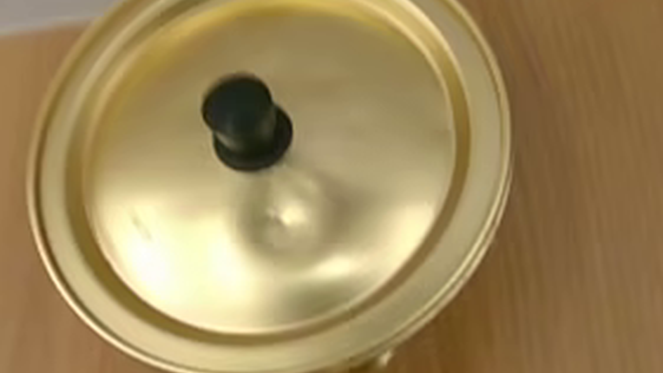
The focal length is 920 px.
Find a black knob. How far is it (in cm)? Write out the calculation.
Position in the image: (246, 119)
Edges: (214, 85), (274, 164)
Size in pixels = sqrt((274 - 214)**2 + (164 - 85)**2) = 99 px
Real size ~ 3.3 cm
Distance from the camera = focal length * real size / size in pixels = 920 * 3.3 / 99 = 30.7 cm
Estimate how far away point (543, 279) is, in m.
0.344
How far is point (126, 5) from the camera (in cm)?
35.1
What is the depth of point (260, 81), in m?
0.301
